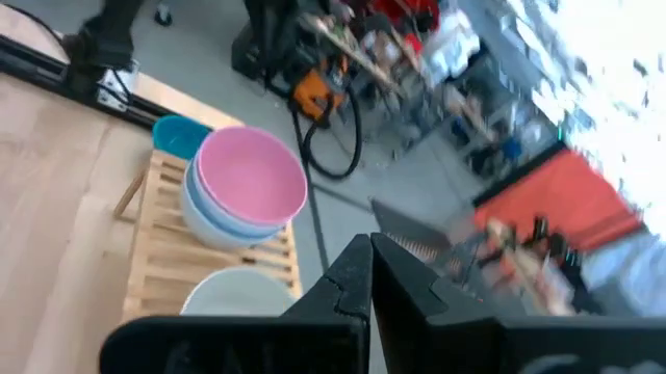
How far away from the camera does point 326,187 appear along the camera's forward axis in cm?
278.8

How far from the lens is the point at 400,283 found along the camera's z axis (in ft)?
0.23

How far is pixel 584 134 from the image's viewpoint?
14.138 feet

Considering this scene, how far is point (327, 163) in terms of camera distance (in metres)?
3.01

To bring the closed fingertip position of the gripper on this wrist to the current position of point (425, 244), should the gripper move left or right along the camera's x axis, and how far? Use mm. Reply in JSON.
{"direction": "right", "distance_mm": 920}

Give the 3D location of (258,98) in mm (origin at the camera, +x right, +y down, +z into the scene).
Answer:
(-644, -775, 2858)

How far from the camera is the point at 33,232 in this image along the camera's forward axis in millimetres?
480

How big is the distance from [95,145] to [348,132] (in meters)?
3.05

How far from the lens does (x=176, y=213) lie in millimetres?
462

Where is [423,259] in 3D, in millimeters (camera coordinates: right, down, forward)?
(856, 677, 3248)

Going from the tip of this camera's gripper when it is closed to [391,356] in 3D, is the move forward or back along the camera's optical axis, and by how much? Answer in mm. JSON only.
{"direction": "back", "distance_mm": 31}

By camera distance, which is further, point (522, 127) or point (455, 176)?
point (455, 176)

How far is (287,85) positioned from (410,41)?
5.940ft

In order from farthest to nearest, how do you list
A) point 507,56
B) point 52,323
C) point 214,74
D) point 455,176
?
point 455,176
point 507,56
point 214,74
point 52,323

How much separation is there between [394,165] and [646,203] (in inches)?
109.60

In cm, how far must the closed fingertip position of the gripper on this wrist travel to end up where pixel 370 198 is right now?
312.2

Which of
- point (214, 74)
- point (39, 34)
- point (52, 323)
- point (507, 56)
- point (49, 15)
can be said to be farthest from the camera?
point (507, 56)

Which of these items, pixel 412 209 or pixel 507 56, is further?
pixel 507 56

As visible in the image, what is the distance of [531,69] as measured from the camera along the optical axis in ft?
15.35

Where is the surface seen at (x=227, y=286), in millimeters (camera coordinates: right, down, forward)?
(-127, 116, 399)

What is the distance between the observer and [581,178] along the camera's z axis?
4219 mm

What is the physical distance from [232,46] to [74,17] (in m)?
1.28

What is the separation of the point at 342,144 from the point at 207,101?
4.867 ft

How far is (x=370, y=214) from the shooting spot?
3037 mm

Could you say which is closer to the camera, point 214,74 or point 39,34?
point 39,34

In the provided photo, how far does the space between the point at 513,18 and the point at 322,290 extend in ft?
18.58

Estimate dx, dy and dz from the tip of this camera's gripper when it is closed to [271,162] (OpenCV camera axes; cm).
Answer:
(-10.3, -5.7, 38.1)
